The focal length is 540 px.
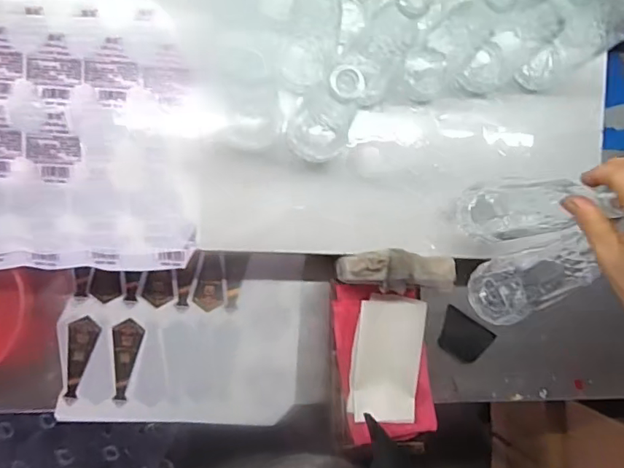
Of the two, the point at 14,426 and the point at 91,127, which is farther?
the point at 14,426

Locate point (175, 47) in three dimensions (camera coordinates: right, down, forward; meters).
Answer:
(-0.148, -0.202, 0.595)

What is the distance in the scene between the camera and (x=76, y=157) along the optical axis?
582mm

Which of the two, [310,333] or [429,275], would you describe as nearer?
[429,275]

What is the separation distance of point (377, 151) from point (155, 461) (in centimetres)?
85.6

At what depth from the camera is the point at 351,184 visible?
0.641 metres

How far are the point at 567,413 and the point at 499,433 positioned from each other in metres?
0.254

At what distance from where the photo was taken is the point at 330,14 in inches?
22.64

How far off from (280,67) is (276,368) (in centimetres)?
38.1

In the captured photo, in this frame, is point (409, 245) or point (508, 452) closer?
point (409, 245)

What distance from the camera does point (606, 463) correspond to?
934 mm

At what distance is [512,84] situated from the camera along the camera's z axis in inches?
24.44

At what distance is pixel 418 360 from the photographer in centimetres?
67.6

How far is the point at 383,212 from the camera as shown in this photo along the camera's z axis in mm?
644

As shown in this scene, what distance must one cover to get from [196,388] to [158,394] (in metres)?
0.048

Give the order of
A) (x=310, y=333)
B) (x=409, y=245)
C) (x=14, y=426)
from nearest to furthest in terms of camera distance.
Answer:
1. (x=409, y=245)
2. (x=310, y=333)
3. (x=14, y=426)

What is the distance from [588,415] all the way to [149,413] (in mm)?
783

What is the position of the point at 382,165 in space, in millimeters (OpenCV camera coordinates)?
(84, -80, 635)

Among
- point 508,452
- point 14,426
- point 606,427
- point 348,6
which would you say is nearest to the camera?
point 348,6

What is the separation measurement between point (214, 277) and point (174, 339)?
0.313 ft

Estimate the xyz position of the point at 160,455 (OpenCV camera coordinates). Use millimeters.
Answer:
(-318, 468, 1124)

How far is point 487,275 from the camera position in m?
0.540

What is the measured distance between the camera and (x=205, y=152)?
60.3 cm
